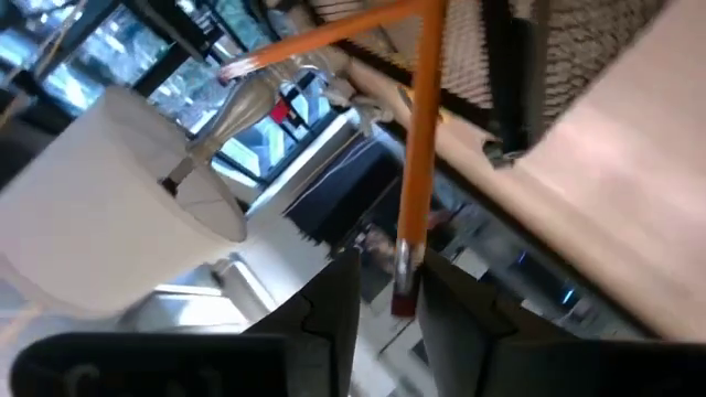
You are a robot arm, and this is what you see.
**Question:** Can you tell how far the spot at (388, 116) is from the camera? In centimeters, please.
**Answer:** 50.8

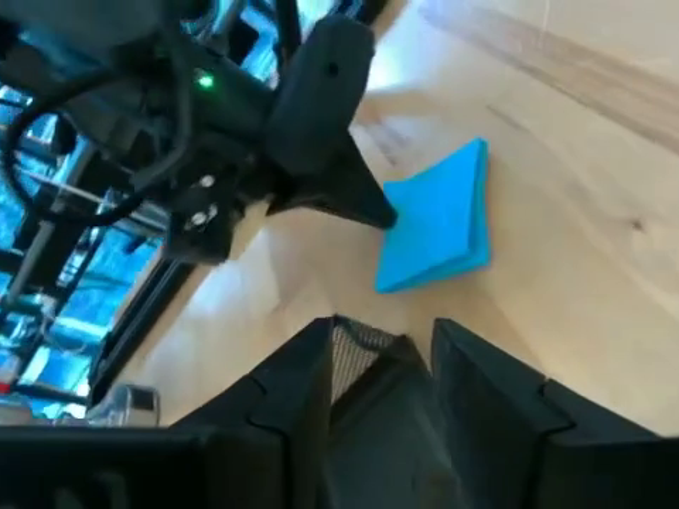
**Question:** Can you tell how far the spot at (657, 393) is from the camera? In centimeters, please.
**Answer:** 15.6

